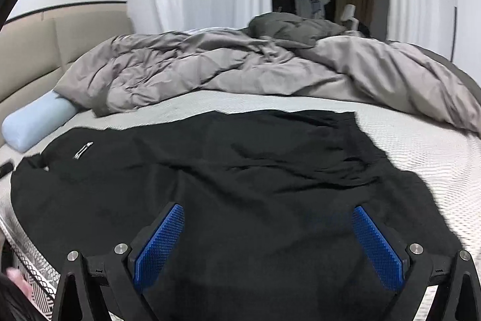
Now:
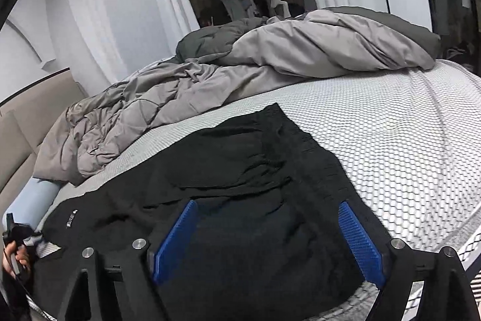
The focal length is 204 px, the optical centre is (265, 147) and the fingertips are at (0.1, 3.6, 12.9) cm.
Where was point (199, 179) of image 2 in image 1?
[265, 155]
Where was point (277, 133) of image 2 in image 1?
[356, 141]
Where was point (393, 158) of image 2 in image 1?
[452, 207]
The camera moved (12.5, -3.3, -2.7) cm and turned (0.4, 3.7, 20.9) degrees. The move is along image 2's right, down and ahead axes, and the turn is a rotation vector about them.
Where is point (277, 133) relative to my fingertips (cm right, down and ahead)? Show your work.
Match in image 1: (356, 141)
Lens distortion: too large to triangulate
Estimated depth ~ 37.0 cm
Right of the camera = (x - centre x) * depth / focal length = (277 - 265) * 37.0 / 204 = 2.2 cm
Down from the camera = (y - centre y) * depth / focal length = (133 - 147) * 37.0 / 204 = -2.5 cm
Offset = (right, down, depth) - fingertips = (2.2, -2.5, 37.0) - (0.1, 3.6, 12.9) = (2.1, -6.1, 24.1) cm
Would closing now pinch that exact spot? no
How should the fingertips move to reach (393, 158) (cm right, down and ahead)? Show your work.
Match in image 1: (452, 207)
Lens distortion: too large to triangulate
Estimated depth ~ 25.6 cm
Right of the camera ~ 18.8 cm
Down from the camera ~ 1.5 cm
Offset = (right, down, depth) - fingertips = (18.8, 1.5, 25.6) - (0.1, 3.6, 12.9) = (18.7, -2.1, 12.7) cm
Would closing now pinch that exact spot? no
